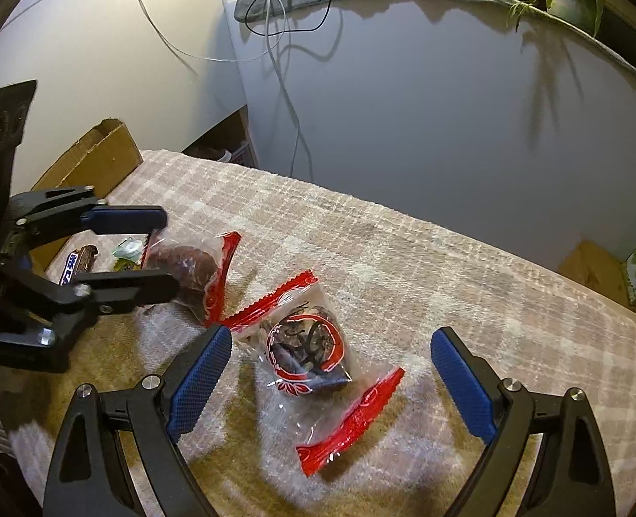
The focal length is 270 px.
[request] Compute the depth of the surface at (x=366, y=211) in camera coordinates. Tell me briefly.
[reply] Maybe 17.7 cm.
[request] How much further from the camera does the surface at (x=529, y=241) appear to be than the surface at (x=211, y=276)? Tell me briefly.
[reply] The surface at (x=529, y=241) sits 37.9 cm further back.
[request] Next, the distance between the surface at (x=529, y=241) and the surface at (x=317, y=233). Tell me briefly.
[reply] It comes to 62.9 cm.
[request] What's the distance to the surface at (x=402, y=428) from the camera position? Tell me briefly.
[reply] I'd say 10.0 cm.
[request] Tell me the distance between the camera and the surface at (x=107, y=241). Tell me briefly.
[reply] 19.9 cm.
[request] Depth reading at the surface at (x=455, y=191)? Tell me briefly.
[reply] Somewhere near 54.3 cm.
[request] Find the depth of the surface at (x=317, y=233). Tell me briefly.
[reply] It's about 17.1 cm away.
